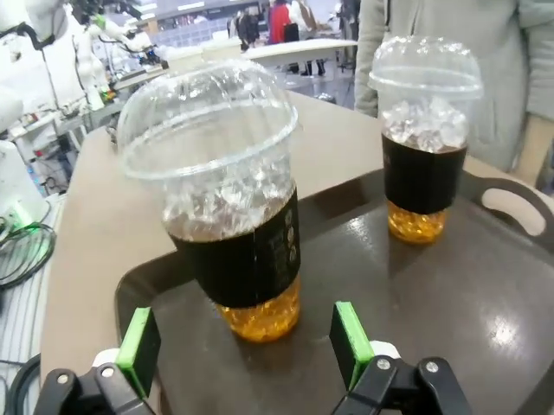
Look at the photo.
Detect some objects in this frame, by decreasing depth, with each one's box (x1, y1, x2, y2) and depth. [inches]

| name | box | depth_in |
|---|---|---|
| dark brown tray | [116, 172, 554, 415] | 8.3 |
| clear plastic cup | [370, 36, 483, 243] | 7.1 |
| clear plastic cup | [118, 60, 300, 342] | 5.0 |

